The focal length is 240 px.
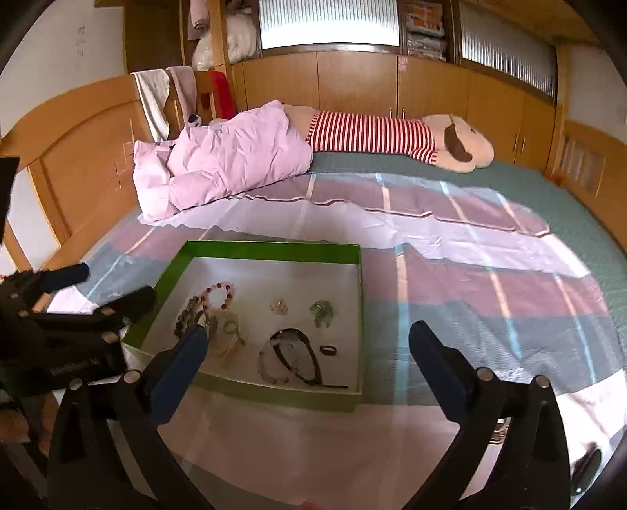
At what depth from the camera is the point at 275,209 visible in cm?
57.1

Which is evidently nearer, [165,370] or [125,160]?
[165,370]

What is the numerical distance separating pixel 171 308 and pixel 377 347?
30.3 cm

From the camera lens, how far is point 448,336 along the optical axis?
278 mm

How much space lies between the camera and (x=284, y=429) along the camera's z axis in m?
0.208

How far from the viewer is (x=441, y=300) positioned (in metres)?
0.320

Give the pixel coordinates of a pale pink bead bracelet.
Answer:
(270,365)

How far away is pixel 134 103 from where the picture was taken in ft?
1.630

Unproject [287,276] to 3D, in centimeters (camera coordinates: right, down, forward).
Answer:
(-3.6, 3.4, 37.9)

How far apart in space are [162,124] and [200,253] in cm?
60.2

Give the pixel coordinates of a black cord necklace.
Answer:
(298, 353)

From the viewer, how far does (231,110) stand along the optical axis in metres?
1.027

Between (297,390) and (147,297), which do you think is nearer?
(147,297)

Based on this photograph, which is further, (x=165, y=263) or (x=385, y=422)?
(x=165, y=263)

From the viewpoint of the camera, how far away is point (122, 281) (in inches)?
15.49

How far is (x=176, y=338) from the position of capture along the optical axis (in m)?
0.299

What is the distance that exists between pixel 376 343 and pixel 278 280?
0.182 meters

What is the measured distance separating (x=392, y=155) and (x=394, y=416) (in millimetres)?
925

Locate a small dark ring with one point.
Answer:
(328, 350)

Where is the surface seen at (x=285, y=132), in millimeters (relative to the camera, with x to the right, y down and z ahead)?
(-77, -379, 672)
